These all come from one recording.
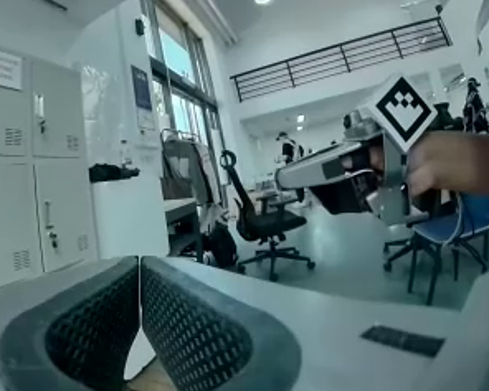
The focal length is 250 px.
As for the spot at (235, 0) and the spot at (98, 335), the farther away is the spot at (235, 0).
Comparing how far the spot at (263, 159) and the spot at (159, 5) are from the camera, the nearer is the spot at (159, 5).
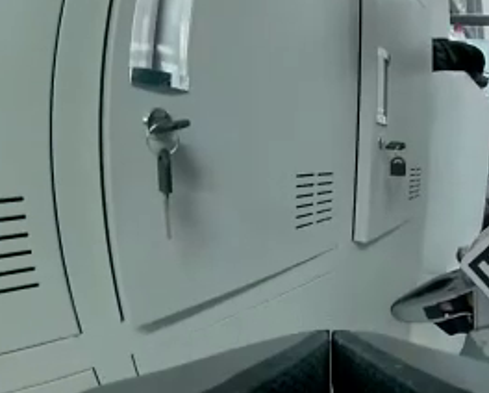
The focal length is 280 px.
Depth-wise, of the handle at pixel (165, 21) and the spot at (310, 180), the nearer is the handle at pixel (165, 21).
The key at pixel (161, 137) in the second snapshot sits 0.21 m from the camera.
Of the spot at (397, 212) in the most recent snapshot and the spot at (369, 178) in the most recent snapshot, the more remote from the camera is the spot at (397, 212) in the most recent snapshot.
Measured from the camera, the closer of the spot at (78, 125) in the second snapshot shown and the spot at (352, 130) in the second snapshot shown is the spot at (78, 125) in the second snapshot shown.
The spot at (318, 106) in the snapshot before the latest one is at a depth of 6.74 m.
